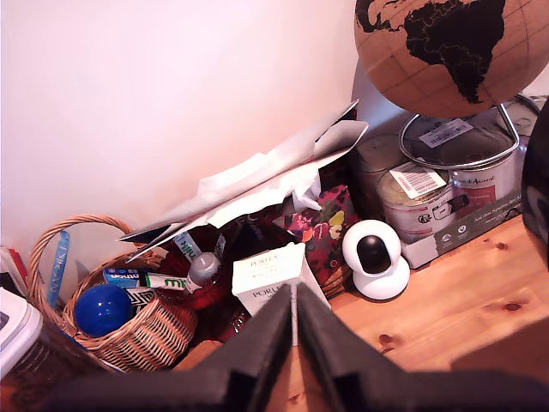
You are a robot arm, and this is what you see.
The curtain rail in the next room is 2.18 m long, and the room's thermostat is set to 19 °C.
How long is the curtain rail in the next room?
The curtain rail is 2.18 m long.
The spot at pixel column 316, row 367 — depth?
About 0.092 m.
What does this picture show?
A wooden surface against a pale wall holds a wicker basket with a blue ball and other items, a white box, a white camera-like device, paint tins and a brown globe with black continents, with a dark gripper in the foreground.
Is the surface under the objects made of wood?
Yes, the surface is wooden.
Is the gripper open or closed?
The gripper looks closed, with its fingers nearly together.
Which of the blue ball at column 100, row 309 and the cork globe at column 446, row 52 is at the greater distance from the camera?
The blue ball.
